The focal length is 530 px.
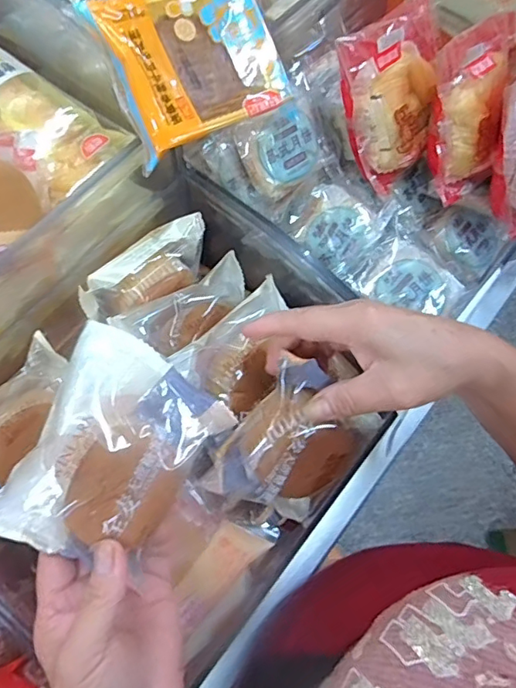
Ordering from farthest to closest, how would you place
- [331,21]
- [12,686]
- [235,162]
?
[331,21], [235,162], [12,686]

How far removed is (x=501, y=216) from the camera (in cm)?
44.9

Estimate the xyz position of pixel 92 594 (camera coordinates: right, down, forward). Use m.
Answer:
(-0.087, 0.129, 0.281)

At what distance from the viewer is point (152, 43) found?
1.062 ft

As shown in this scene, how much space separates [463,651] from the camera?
0.785 ft

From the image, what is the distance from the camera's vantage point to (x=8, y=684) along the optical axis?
337mm

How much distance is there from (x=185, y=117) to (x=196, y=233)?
0.348ft

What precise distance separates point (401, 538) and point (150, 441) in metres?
1.086

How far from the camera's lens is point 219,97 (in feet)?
1.134

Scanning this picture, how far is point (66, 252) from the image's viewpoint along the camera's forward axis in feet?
1.293

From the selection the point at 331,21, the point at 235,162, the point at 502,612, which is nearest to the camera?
the point at 502,612

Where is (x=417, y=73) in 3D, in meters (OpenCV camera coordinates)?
(0.127, -0.218, 0.413)

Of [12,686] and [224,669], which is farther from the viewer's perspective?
[224,669]

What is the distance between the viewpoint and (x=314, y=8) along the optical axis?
43.9 cm

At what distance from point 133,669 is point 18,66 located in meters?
0.442

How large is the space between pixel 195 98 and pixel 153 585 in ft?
1.010

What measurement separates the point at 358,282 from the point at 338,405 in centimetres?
12.6

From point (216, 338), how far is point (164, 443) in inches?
4.58

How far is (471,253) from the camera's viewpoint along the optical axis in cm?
48.1

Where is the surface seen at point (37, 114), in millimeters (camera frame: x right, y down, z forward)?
(-176, -183, 398)

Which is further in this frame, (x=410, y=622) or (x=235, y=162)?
(x=235, y=162)

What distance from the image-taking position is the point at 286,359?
13.51 inches

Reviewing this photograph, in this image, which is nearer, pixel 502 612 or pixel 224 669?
pixel 502 612
